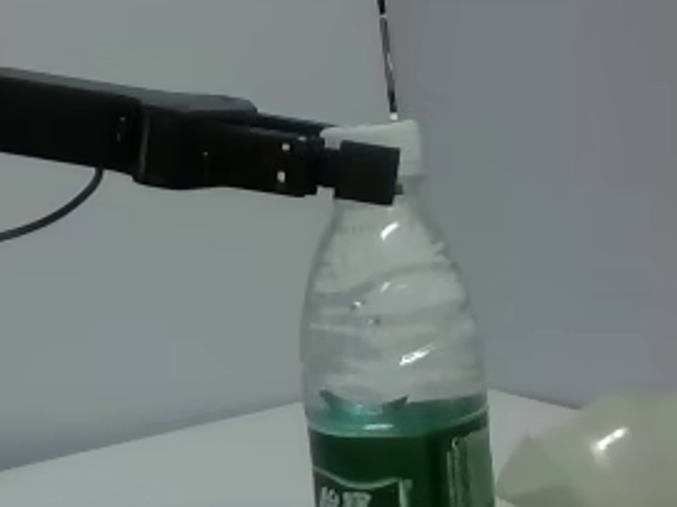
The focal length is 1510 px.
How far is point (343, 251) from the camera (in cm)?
48.2
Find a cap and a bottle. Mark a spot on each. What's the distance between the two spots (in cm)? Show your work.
Cap: at (405, 143), depth ≈ 47.4 cm
Bottle: at (395, 380), depth ≈ 47.1 cm
Gap across the image ≈ 7.4 cm
Depth gap = 47.4 - 47.1 = 0.3 cm
Straight-line distance = sqrt(gap across the image^2 + depth gap^2) = sqrt(7.4^2 + 0.3^2) = 7.4 cm
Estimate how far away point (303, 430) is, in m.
0.863
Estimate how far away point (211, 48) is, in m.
0.895
